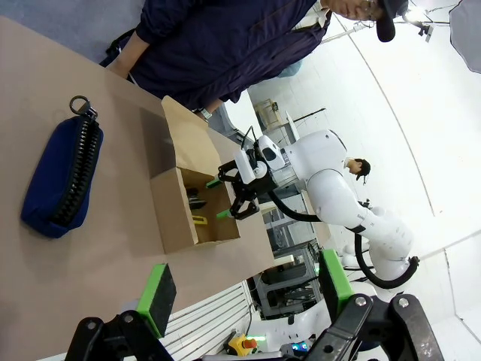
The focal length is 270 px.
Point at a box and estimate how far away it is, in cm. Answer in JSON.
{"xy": [194, 156], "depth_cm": 70.2}
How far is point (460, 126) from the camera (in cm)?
310.3
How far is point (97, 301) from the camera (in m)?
0.39
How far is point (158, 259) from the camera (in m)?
0.57
